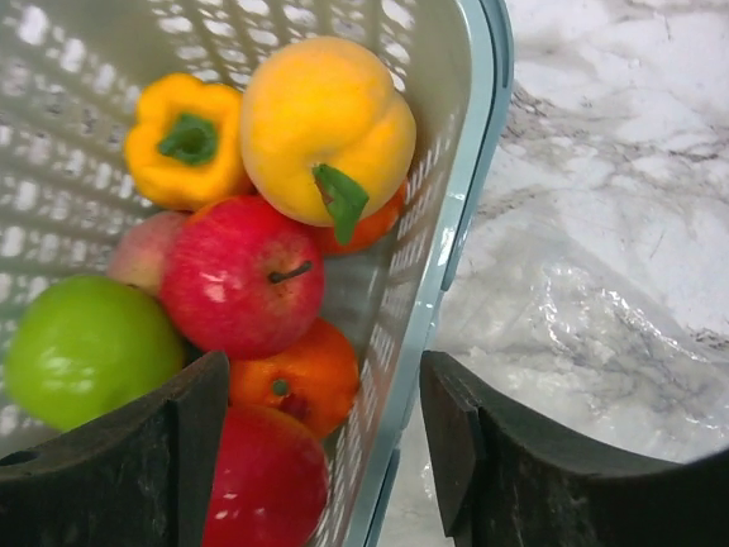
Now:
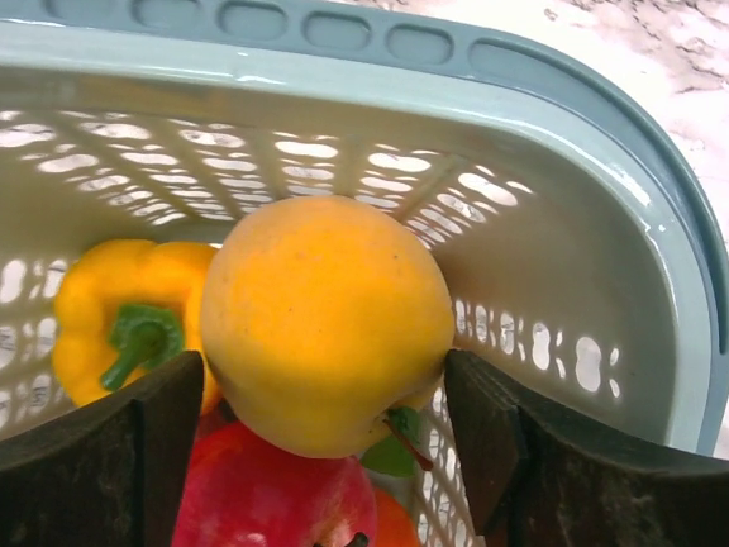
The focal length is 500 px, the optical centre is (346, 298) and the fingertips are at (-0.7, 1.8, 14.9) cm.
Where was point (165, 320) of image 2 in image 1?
[207, 130]
